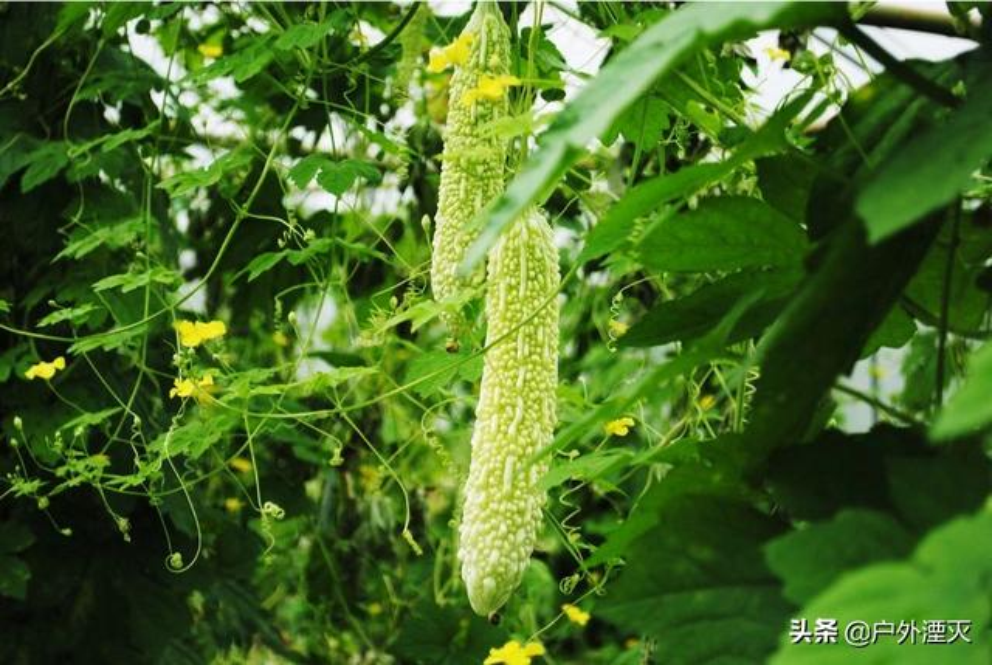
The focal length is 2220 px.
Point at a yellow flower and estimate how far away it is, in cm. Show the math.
Position in the image: (490, 89)
Edges: (462, 99), (520, 79)
Span in the image = sqrt((520 - 462)**2 + (99 - 79)**2) = 61 px
Physical span ~ 4.1 cm
Depth = focal length * physical span / span in the image = 2220 * 4.1 / 61 = 149.2 cm
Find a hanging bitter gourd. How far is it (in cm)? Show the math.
Position in the image: (512, 414)
Edges: (490, 613), (533, 210)
Span in the image = sqrt((533 - 490)**2 + (613 - 210)**2) = 405 px
Physical span ~ 26.4 cm
Depth = focal length * physical span / span in the image = 2220 * 26.4 / 405 = 144.7 cm
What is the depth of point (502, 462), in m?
1.43
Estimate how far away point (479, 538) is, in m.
1.43
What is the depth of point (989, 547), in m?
0.93
